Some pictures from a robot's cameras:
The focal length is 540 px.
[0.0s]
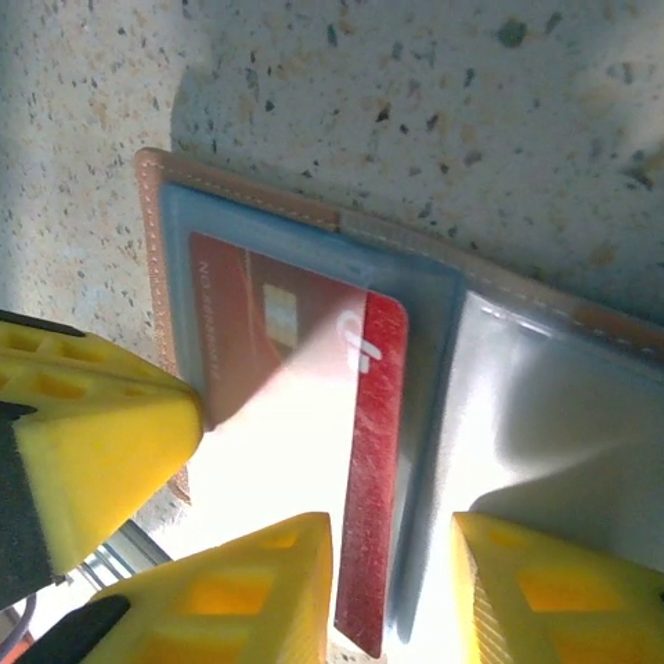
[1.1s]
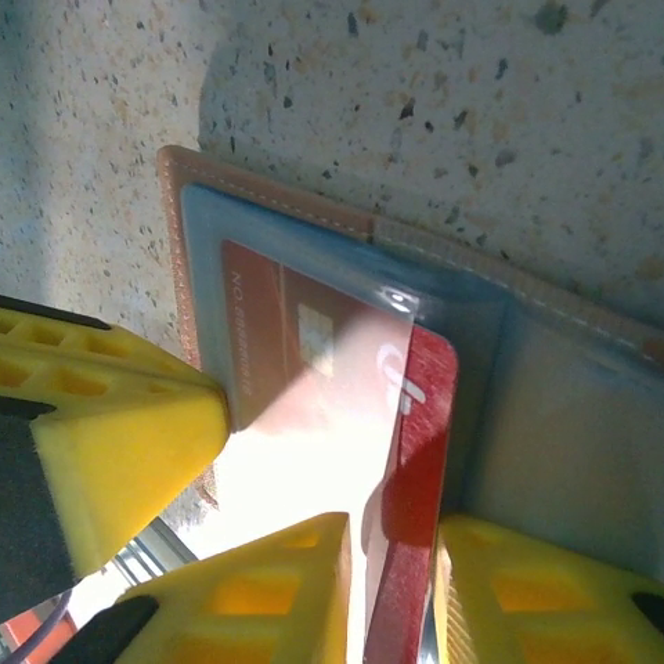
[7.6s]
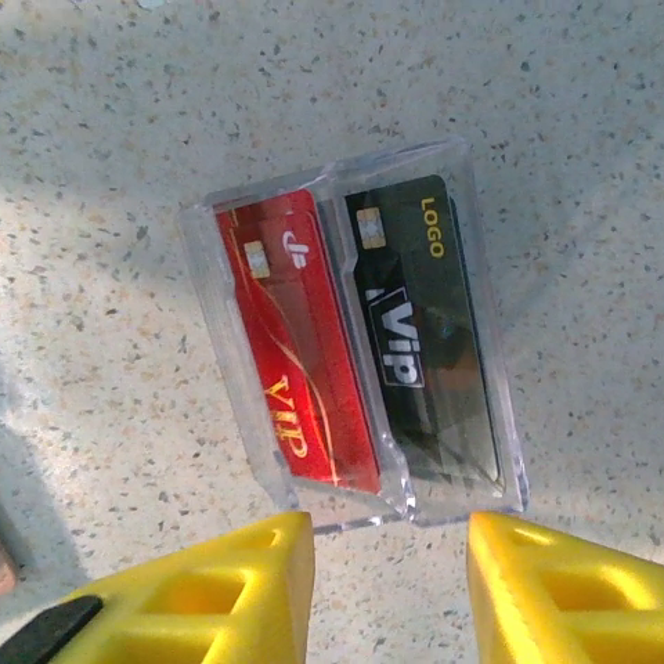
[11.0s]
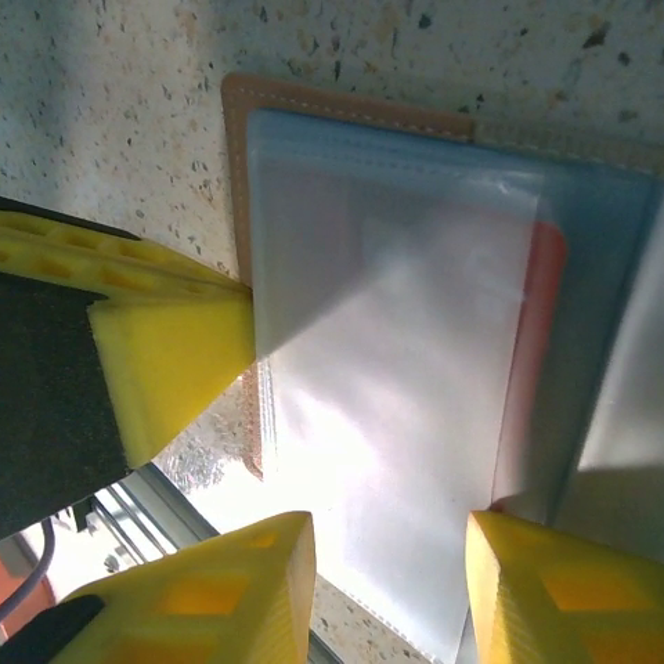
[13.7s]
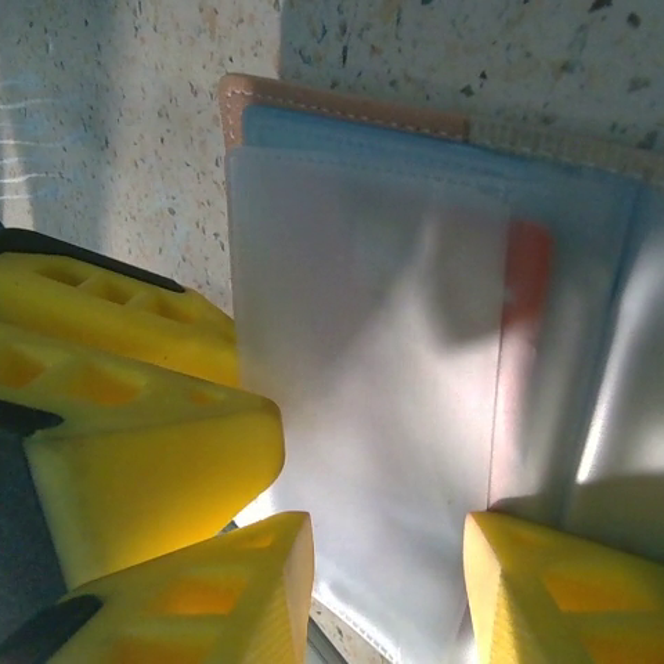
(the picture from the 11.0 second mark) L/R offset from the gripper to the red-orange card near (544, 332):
2.1 cm right.
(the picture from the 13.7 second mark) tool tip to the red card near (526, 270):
5.2 cm.
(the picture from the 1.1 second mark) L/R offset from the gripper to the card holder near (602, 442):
2.8 cm right.
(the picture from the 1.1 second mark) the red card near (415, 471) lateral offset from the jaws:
0.4 cm right.
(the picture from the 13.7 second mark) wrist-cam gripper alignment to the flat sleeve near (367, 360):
0.4 cm left; 2.6 cm up.
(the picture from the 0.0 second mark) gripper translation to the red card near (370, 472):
0.4 cm left; 0.5 cm up; 1.2 cm forward.
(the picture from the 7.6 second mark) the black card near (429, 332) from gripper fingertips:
6.7 cm.
